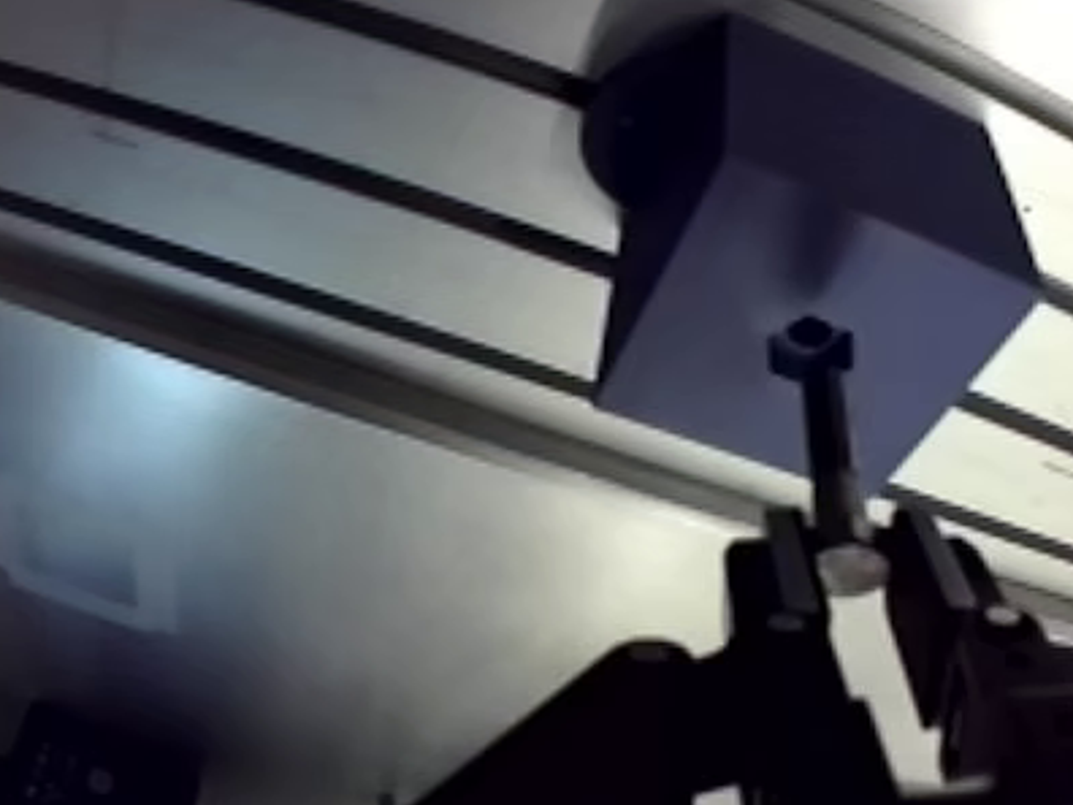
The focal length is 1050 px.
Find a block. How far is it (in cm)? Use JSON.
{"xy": [808, 237], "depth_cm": 20.1}
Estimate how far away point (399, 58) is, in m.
0.249
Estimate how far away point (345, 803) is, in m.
0.576
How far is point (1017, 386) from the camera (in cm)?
31.8
